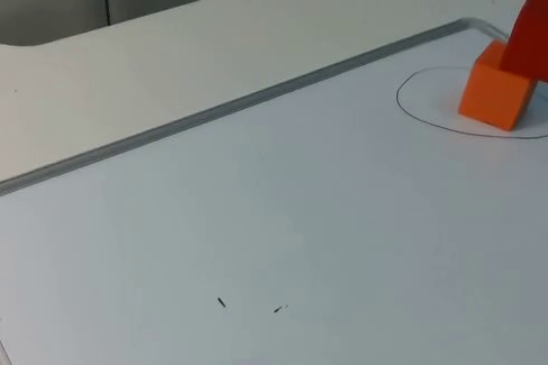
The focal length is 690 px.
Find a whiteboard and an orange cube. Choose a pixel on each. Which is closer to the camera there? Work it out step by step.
Whiteboard: pixel (328, 255), depth ≈ 51.5 cm
Orange cube: pixel (498, 94), depth ≈ 59.4 cm
Depths: 51.5 < 59.4
Closer to the camera: whiteboard
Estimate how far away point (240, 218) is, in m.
0.542
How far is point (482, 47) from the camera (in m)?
0.705
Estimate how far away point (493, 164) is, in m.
0.585
